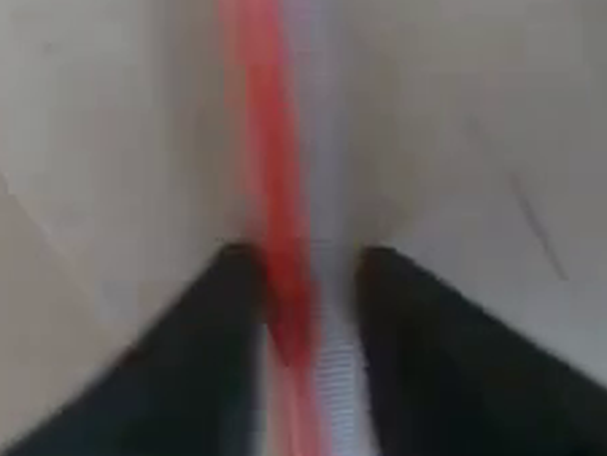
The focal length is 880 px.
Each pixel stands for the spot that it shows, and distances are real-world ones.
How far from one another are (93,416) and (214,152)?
42 mm

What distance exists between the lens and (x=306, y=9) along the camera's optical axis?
3.80 inches

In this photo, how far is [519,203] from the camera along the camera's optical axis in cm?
10.4

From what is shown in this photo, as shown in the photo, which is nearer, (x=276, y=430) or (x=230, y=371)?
(x=230, y=371)

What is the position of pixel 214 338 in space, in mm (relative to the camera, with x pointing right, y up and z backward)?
(-8, -10, -81)

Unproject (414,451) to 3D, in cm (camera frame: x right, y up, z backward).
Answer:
(1.0, -2.0, -8.3)

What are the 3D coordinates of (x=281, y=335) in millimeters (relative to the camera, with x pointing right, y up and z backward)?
(-3, -13, -106)

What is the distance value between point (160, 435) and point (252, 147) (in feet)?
0.145

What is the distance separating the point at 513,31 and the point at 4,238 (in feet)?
0.207

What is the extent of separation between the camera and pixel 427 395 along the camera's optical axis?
0.259 ft

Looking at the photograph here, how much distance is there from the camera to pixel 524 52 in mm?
100

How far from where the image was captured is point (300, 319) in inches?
4.16

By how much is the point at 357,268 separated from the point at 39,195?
0.038m

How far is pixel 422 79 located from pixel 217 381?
1.76 inches

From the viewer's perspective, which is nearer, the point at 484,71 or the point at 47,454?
the point at 47,454

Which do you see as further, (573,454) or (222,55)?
(222,55)

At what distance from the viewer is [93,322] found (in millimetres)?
105

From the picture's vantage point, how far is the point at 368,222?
10.4 cm

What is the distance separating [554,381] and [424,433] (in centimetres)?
1.2

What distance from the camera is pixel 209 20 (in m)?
0.096

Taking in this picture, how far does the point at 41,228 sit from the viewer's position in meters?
0.102
